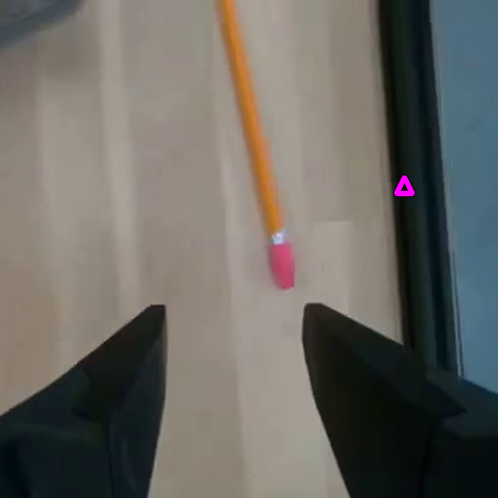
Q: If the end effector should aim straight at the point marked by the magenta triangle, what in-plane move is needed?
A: 10.7 cm right, 0.3 cm up
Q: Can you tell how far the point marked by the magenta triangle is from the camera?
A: Roughly 25.5 cm
